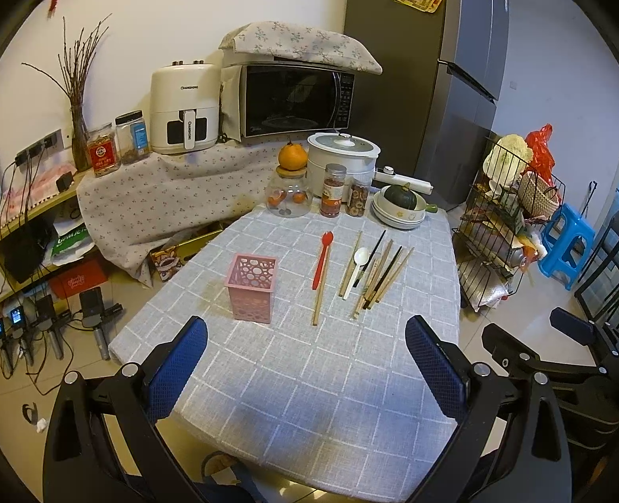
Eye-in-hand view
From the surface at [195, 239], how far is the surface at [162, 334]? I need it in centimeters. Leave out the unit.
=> 45.5
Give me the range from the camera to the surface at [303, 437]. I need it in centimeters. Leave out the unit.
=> 27.6
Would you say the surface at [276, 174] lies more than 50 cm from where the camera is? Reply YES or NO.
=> YES
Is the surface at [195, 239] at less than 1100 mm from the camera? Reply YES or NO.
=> YES
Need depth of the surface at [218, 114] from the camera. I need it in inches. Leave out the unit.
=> 26.9
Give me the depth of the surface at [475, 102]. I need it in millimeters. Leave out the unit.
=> 799
